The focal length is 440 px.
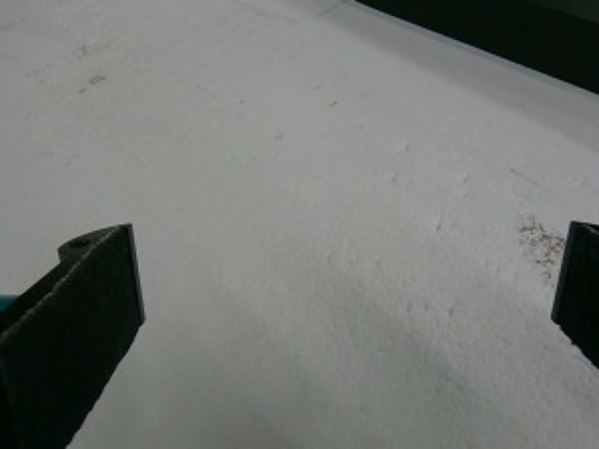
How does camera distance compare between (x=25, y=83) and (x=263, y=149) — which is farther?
(x=25, y=83)

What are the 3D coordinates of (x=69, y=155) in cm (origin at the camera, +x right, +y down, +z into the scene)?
(-10.5, -3.1, 19.7)

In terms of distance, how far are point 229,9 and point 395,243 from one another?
19.0 centimetres

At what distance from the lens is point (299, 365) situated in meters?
0.135

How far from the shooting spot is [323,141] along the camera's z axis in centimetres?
19.1

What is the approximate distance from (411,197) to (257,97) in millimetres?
92

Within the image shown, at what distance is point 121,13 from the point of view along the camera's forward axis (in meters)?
0.268

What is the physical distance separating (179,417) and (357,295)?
6.7cm

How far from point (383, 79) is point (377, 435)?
0.161m

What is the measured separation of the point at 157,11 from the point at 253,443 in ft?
0.832

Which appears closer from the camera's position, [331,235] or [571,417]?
[571,417]

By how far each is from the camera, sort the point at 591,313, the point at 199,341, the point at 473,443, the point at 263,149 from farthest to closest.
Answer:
1. the point at 263,149
2. the point at 199,341
3. the point at 473,443
4. the point at 591,313

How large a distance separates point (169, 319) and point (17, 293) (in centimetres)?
5.9

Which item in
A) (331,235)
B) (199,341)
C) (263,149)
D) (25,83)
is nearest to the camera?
(199,341)

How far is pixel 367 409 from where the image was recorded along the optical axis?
12.6 cm

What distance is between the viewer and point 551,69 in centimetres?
20.5

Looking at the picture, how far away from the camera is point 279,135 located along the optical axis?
0.195 meters

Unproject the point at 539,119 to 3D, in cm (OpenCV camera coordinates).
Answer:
(10.6, -4.6, 19.1)

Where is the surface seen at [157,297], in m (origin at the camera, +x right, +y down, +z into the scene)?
(-0.050, 0.026, 0.152)

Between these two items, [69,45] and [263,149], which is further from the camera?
[69,45]

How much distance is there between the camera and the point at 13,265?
0.164 metres

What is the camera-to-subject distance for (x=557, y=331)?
0.136m

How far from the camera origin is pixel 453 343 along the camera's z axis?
136 millimetres
